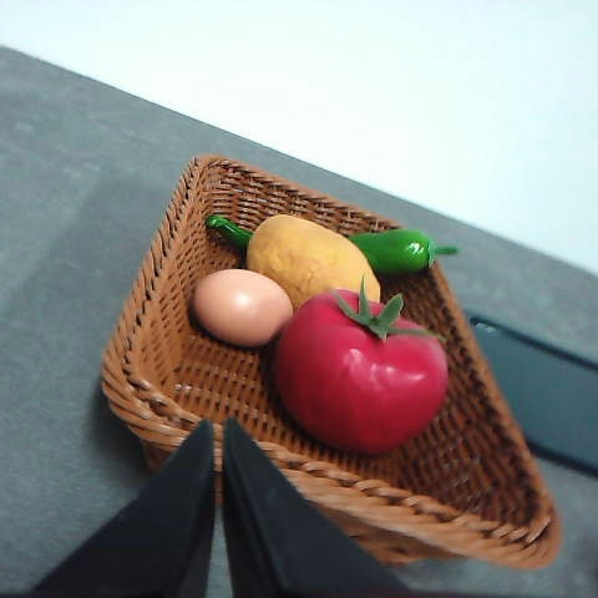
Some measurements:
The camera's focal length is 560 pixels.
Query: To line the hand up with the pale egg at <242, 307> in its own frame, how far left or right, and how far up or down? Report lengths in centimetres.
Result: right 1.2 centimetres; down 4.3 centimetres
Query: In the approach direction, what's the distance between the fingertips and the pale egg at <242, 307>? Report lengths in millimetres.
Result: 188 millimetres
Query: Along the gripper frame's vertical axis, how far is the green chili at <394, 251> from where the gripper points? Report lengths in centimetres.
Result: down 3.8 centimetres
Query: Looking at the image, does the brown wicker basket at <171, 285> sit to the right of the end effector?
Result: no
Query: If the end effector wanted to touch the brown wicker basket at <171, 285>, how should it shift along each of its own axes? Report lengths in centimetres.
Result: left 2.6 centimetres; down 2.5 centimetres; forward 17.2 centimetres
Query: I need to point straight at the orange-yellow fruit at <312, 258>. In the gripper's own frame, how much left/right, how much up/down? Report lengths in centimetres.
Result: right 5.6 centimetres; down 2.7 centimetres
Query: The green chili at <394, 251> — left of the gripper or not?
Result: no
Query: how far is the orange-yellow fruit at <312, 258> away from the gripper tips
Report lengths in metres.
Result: 0.239 metres
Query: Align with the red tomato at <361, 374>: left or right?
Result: right
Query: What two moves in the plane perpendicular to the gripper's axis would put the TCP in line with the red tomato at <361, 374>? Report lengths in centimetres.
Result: right 6.3 centimetres; down 5.0 centimetres
